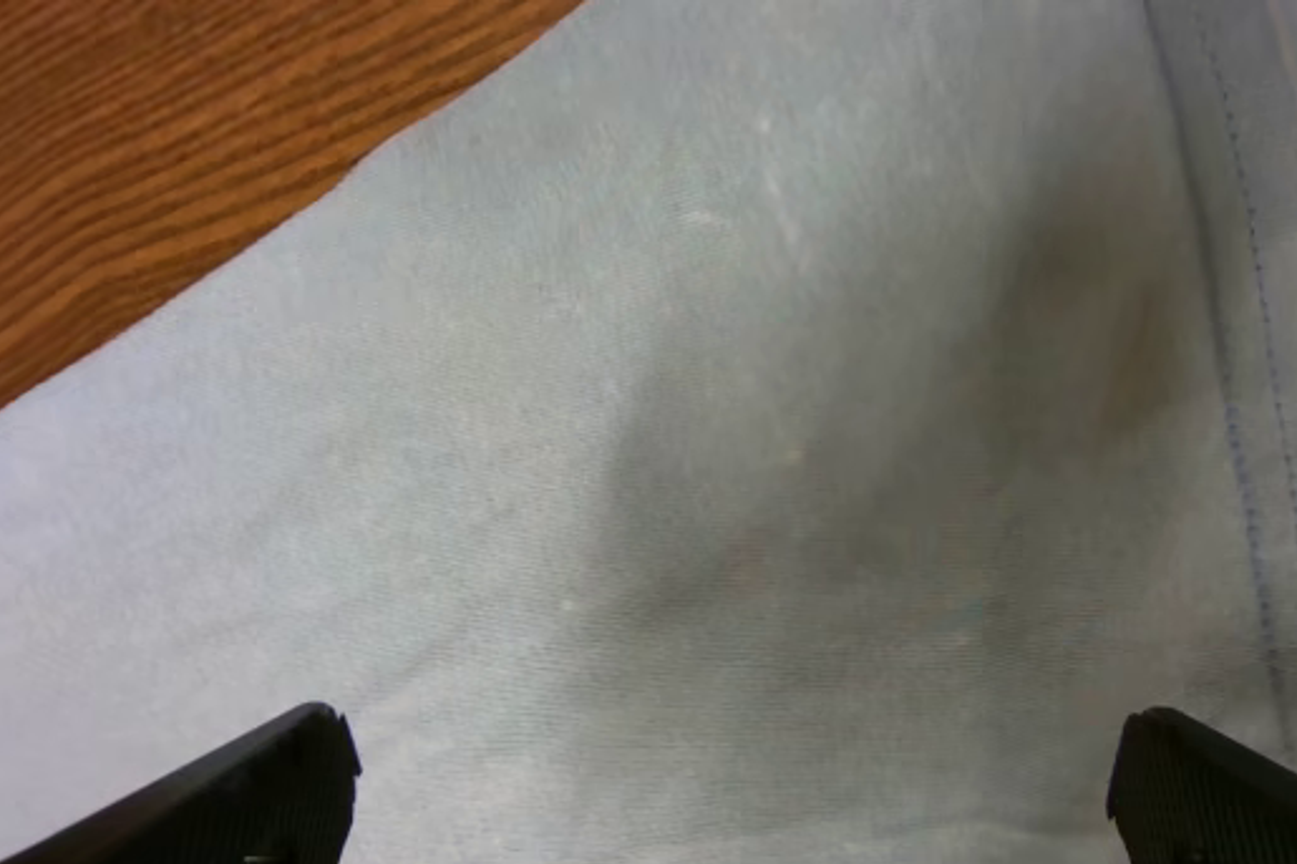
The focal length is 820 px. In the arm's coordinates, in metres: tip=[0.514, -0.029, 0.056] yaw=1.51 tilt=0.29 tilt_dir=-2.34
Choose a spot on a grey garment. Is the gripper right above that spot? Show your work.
Grey garment: pixel (781, 437)
Going straight down, the gripper lands at: (805, 565)
Offset right in the image ≈ -0.004 m
Offset up in the image ≈ 0.024 m
Image right, in the arm's axes = (cos(yaw), sin(yaw)) = (cos(1.51), sin(1.51)) = (0.061, 0.998)
Image up, in the arm's axes = (-sin(yaw), cos(yaw)) = (-0.998, 0.061)
Move = offset right × image right + offset up × image up = -0.004 × (0.061, 0.998) + 0.024 × (-0.998, 0.061) = (-0.024, -0.003) m
Goal = tip + move = (0.514, -0.029) + (-0.024, -0.003) = (0.490, -0.032) m
Distance to move = √((-0.024)² + (-0.003)²) = 0.024 m
Lined up (within 0.02 m)? 0.024 ≥ 0.02, so no
